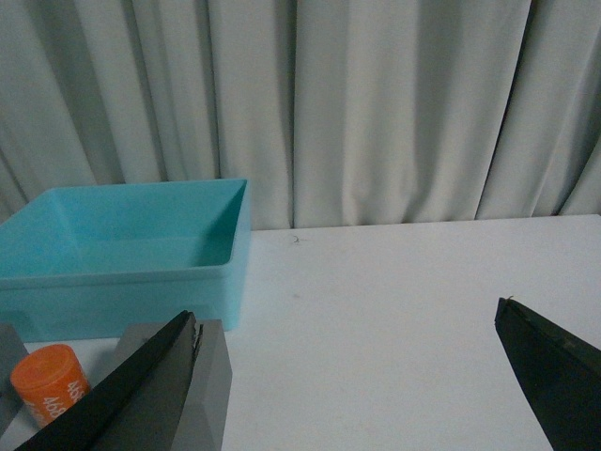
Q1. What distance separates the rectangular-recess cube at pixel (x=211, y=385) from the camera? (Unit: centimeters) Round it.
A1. 30 cm

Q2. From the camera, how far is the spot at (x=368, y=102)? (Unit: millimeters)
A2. 534 mm

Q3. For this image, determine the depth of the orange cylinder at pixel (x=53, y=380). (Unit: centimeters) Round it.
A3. 30 cm

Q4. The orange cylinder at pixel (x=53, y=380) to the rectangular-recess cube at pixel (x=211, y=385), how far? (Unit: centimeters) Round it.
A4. 13 cm

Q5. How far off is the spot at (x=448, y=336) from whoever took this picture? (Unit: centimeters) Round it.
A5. 44 cm

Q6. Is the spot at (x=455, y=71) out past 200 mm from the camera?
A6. yes

